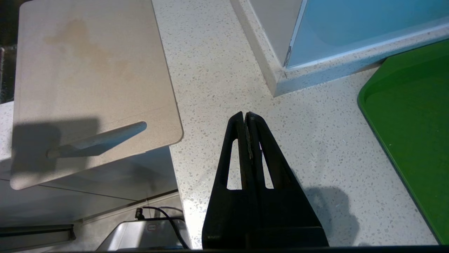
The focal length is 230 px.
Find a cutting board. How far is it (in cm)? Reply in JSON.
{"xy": [94, 80], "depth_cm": 36.2}
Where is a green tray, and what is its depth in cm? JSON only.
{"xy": [410, 119], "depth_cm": 30.7}
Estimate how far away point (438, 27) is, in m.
0.315
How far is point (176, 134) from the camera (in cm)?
32.4
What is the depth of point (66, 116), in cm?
34.7
